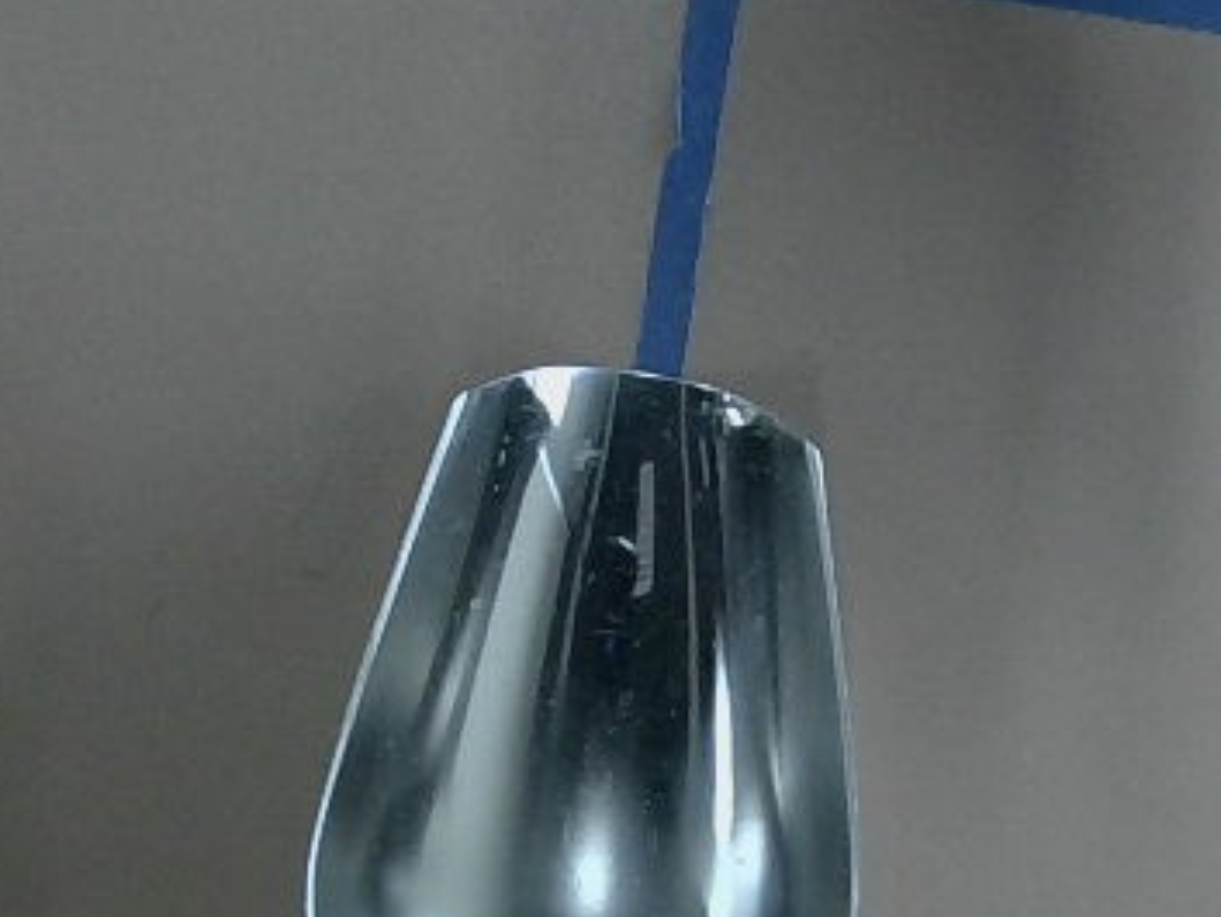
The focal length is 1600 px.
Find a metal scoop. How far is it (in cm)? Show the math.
Location: (589, 846)
Edges: (306, 908), (856, 908)
Apparent size = 856 - 306 = 550 px
Actual size ≈ 10.4 cm
Depth = focal length * actual size / apparent size = 1600 * 10.4 / 550 = 30.3 cm
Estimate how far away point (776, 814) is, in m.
0.300
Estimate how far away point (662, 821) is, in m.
0.293
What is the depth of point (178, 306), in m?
0.318
